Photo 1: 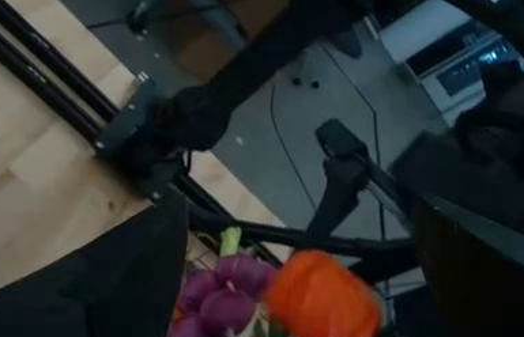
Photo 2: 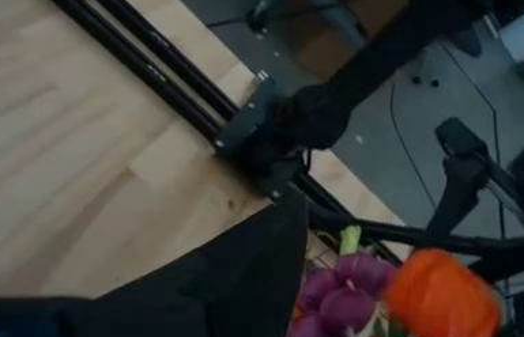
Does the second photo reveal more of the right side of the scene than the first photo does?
No
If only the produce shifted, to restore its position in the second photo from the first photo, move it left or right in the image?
Right
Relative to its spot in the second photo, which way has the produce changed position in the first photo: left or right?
Left
